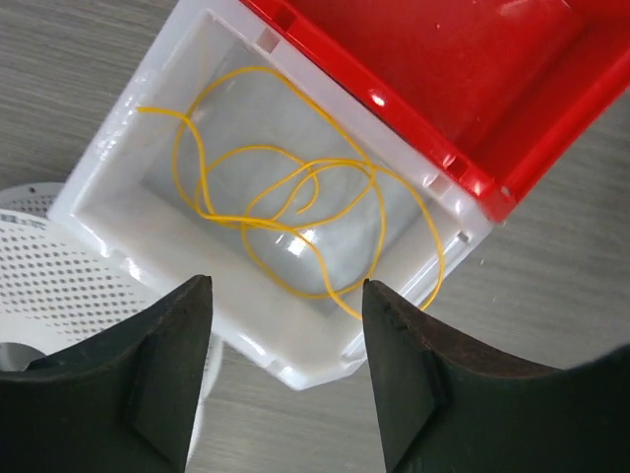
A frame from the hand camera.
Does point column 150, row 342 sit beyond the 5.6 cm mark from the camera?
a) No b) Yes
b) Yes
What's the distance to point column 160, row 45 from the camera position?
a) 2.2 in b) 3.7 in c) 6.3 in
c) 6.3 in
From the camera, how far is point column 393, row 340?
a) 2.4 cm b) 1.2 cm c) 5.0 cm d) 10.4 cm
d) 10.4 cm
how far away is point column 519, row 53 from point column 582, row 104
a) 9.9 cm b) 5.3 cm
b) 5.3 cm
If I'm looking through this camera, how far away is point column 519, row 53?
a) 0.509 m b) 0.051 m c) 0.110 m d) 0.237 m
d) 0.237 m
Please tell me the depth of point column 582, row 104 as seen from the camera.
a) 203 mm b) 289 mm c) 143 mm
a) 203 mm
